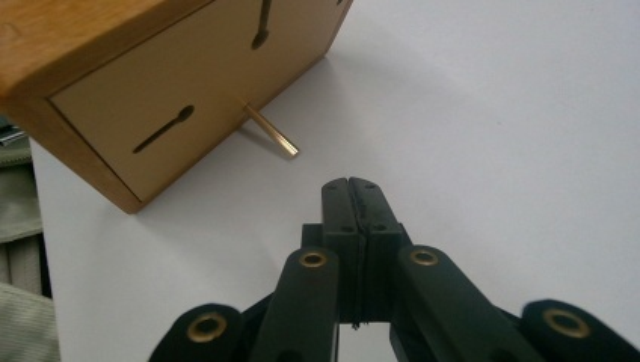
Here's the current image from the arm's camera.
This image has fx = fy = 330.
* **the brass prop peg at 270,130 distance from lens:** 0.18 metres
* **the spot at 440,172 depth:** 0.18 metres
* **the spot at 304,24 depth estimate:** 0.17 metres
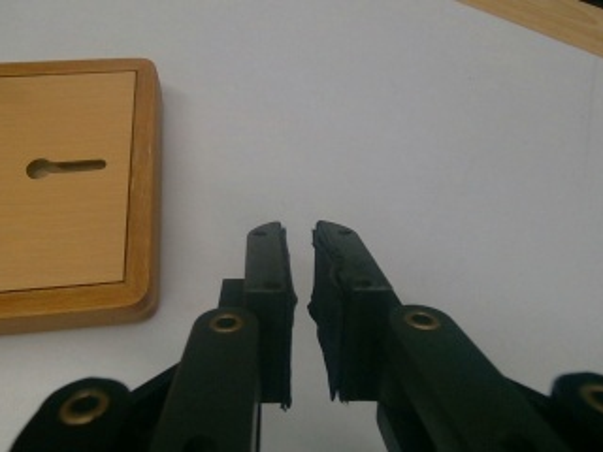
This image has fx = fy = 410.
* **the spot at 97,355 distance from lens:** 0.14 metres
* **the spot at 4,40 depth:** 0.21 metres
* **the spot at 383,255 depth estimate:** 0.18 metres
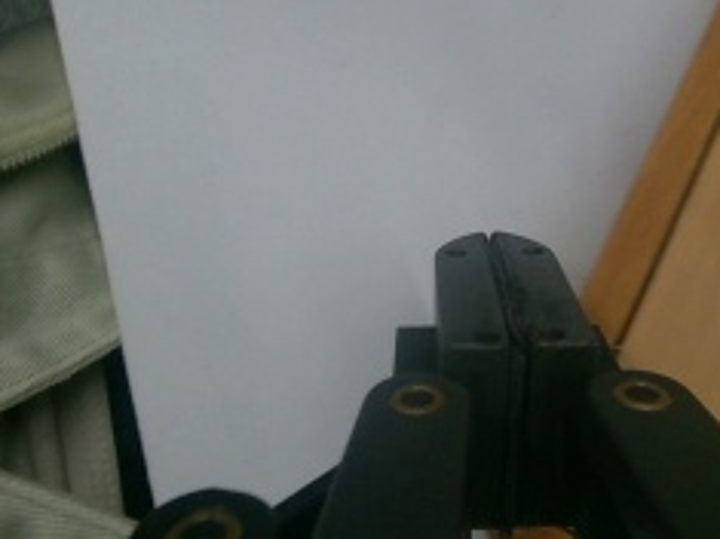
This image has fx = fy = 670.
* **the spot at 580,418 distance from lens:** 0.07 metres
* **the spot at 687,338 depth:** 0.12 metres
* **the spot at 439,222 depth estimate:** 0.14 metres
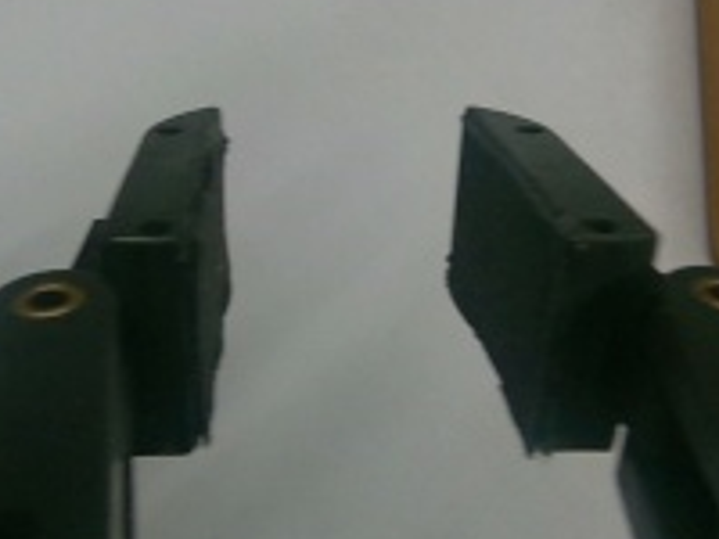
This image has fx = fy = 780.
* **the spot at 681,321 distance from lens:** 0.08 metres
* **the spot at 350,440 depth:** 0.16 metres
* **the spot at 393,353 depth estimate:** 0.17 metres
